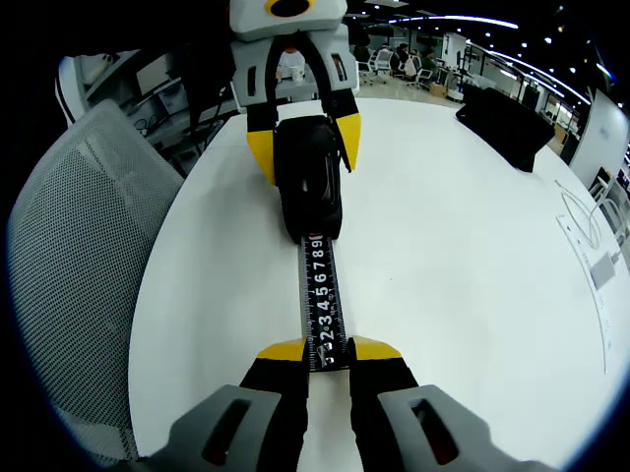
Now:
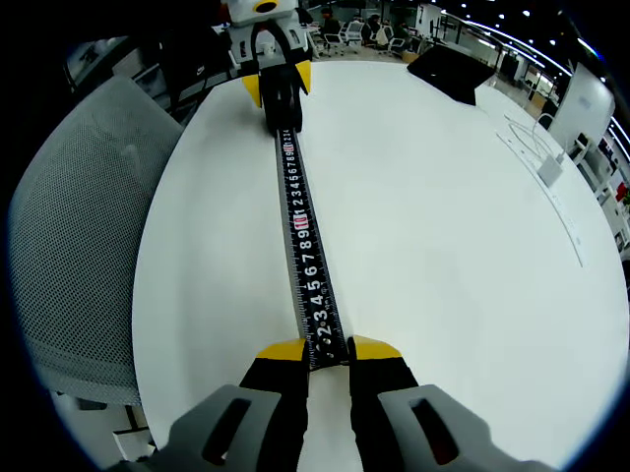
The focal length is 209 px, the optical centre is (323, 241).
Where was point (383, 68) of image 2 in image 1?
[427, 111]
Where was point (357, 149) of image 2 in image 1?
[421, 291]
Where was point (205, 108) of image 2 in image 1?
[213, 151]
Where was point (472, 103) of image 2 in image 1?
[530, 170]
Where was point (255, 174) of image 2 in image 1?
[265, 322]
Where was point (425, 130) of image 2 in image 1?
[499, 236]
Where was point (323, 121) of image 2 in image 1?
[370, 217]
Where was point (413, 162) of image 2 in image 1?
[487, 310]
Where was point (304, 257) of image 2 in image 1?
moved
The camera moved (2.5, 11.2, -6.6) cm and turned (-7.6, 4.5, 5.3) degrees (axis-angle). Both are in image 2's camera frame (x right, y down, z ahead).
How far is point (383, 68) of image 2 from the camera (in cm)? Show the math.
In image 1: (427, 111)
Lens distortion: too large to triangulate
Estimated depth ≈ 41.4 cm
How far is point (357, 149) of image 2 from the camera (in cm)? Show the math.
In image 1: (421, 291)
Lens distortion: too large to triangulate
Estimated depth ≈ 21.3 cm
